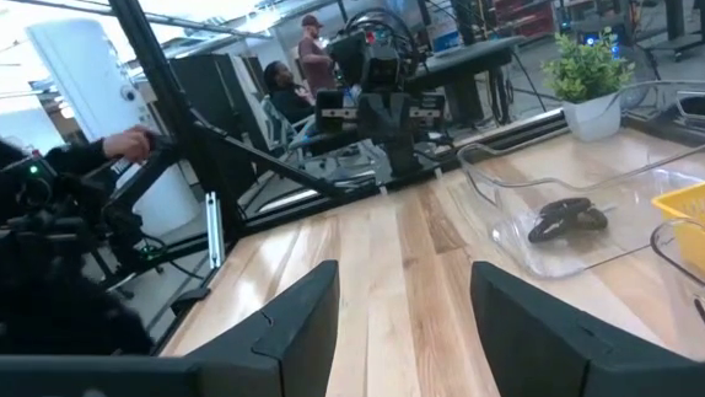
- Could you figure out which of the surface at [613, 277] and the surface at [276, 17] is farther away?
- The surface at [276, 17]
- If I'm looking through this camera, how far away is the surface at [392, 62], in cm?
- 56 cm
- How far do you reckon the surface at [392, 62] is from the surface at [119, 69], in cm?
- 437 cm
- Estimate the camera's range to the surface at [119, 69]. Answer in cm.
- 406 cm
